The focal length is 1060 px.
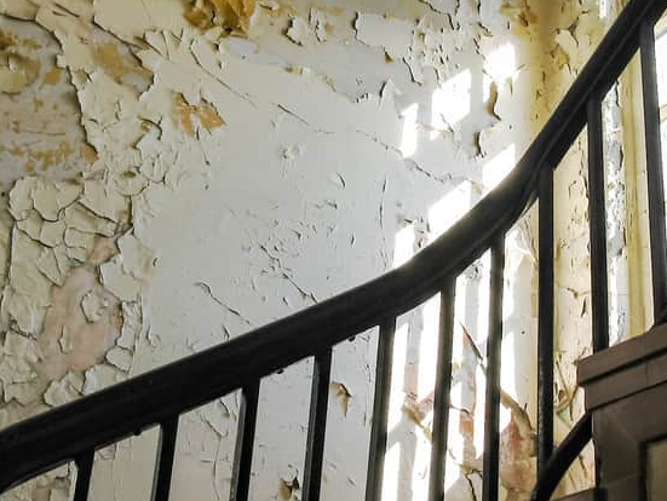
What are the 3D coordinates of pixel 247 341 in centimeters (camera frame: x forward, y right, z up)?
(147, -12, -13)

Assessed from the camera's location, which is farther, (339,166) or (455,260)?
(339,166)

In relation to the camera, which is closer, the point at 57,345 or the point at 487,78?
the point at 57,345

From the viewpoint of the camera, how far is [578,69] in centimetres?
401

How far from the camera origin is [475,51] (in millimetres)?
3983

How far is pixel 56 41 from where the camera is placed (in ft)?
10.3

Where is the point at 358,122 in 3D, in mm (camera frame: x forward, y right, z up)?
(3602, 87, 436)

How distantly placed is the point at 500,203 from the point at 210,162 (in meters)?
1.71

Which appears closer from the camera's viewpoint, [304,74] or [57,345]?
[57,345]

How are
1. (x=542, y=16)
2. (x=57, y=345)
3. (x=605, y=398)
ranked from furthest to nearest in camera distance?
(x=542, y=16)
(x=57, y=345)
(x=605, y=398)

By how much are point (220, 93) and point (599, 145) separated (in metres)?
1.90

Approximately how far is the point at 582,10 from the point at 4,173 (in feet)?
7.70

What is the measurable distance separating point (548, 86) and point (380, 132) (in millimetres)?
869

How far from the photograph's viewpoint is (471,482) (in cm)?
344

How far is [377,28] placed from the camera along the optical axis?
12.3 ft

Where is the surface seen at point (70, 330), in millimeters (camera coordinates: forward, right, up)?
(2946, -717, -219)

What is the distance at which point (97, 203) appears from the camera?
308 centimetres

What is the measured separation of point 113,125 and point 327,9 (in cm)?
94

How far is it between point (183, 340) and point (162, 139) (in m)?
0.62

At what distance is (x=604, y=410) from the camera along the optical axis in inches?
56.2

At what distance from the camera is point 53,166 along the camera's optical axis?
3044mm

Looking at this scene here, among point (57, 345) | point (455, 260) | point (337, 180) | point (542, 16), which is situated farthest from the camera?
point (542, 16)

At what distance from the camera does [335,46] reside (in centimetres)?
365
